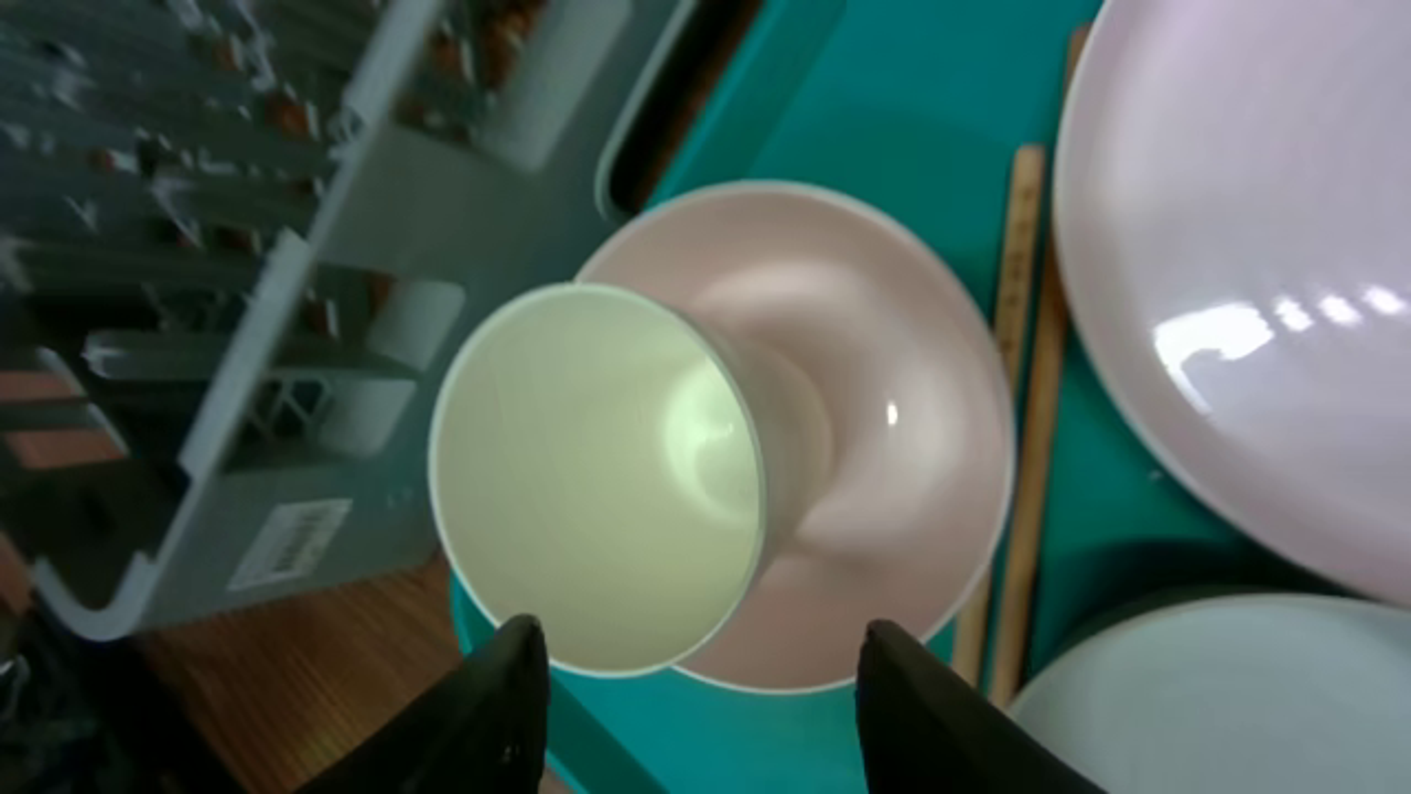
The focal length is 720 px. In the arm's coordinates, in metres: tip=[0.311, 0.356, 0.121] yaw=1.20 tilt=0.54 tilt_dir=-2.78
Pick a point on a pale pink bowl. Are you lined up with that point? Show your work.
Pale pink bowl: at (882, 444)
Where the gripper would land: (853, 506)
Gap right in the picture ≈ 0.007 m
Gap up in the picture ≈ 0.018 m
Picture right, in the arm's axes = (cos(yaw), sin(yaw)) = (cos(1.20), sin(1.20)) = (0.362, 0.932)
Picture up, in the arm's axes = (-sin(yaw), cos(yaw)) = (-0.932, 0.362)
Move = gap right × picture right + gap up × picture up = 0.007 × (0.362, 0.932) + 0.018 × (-0.932, 0.362) = (-0.014, 0.013) m
New position = tip + move = (0.311, 0.356) + (-0.014, 0.013) = (0.297, 0.369) m
Length of the move = √((-0.014)² + 0.013²) = 0.019 m
Lined up (within 0.02 m)? 0.019 < 0.02, so yes
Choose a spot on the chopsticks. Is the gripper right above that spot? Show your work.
Chopsticks: at (1039, 420)
Where the gripper would land: (853, 506)
Gap right in the picture ≈ 0.047 m
Gap up in the picture ≈ 0.026 m
Picture right, in the arm's axes = (cos(yaw), sin(yaw)) = (cos(1.20), sin(1.20)) = (0.362, 0.932)
Picture up, in the arm's axes = (-sin(yaw), cos(yaw)) = (-0.932, 0.362)
Move = gap right × picture right + gap up × picture up = 0.047 × (0.362, 0.932) + 0.026 × (-0.932, 0.362) = (-0.007, 0.053) m
New position = tip + move = (0.311, 0.356) + (-0.007, 0.053) = (0.304, 0.409) m
Length of the move = √((-0.007)² + 0.053²) = 0.053 m
Lined up (within 0.02 m)? 0.053 ≥ 0.02, so no
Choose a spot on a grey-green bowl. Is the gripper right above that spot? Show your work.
Grey-green bowl: at (1213, 717)
Where the gripper would land: (853, 506)
Gap right in the picture ≈ 0.085 m
Gap up in the picture ≈ -0.043 m
Picture right, in the arm's axes = (cos(yaw), sin(yaw)) = (cos(1.20), sin(1.20)) = (0.362, 0.932)
Picture up, in the arm's axes = (-sin(yaw), cos(yaw)) = (-0.932, 0.362)
Move = gap right × picture right + gap up × picture up = 0.085 × (0.362, 0.932) + (-0.043) × (-0.932, 0.362) = (0.071, 0.064) m
New position = tip + move = (0.311, 0.356) + (0.071, 0.064) = (0.382, 0.420) m
Length of the move = √(0.071² + 0.064²) = 0.096 m
Lined up (within 0.02 m)? 0.096 ≥ 0.02, so no
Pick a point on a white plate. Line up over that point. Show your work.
White plate: at (1257, 290)
Where the gripper would land: (853, 506)
Gap right in the picture ≈ 0.092 m
Gap up in the picture ≈ 0.057 m
Picture right, in the arm's axes = (cos(yaw), sin(yaw)) = (cos(1.20), sin(1.20)) = (0.362, 0.932)
Picture up, in the arm's axes = (-sin(yaw), cos(yaw)) = (-0.932, 0.362)
Move = gap right × picture right + gap up × picture up = 0.092 × (0.362, 0.932) + 0.057 × (-0.932, 0.362) = (-0.020, 0.106) m
New position = tip + move = (0.311, 0.356) + (-0.020, 0.106) = (0.291, 0.462) m
Length of the move = √((-0.020)² + 0.106²) = 0.108 m
Lined up before the move (within 0.02 m)? 0.108 ≥ 0.02, so no
